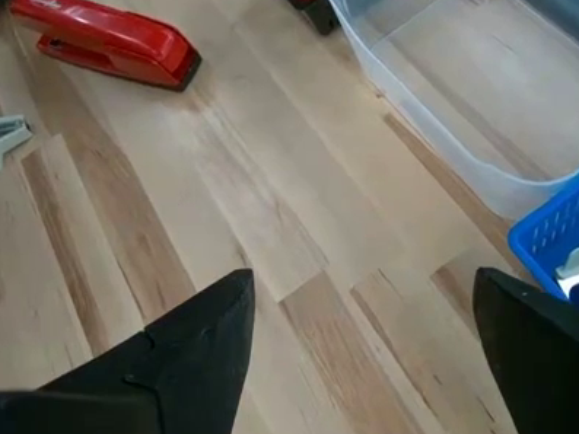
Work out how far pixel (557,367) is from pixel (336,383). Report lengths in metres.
Approximately 0.231 m
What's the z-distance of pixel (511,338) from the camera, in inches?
Approximately 3.4 in
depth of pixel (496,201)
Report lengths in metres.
Approximately 0.278 m
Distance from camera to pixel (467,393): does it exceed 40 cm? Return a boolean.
False
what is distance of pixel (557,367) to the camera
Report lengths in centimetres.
Approximately 7.2 cm
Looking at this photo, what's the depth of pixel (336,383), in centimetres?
Approximately 28.9 cm
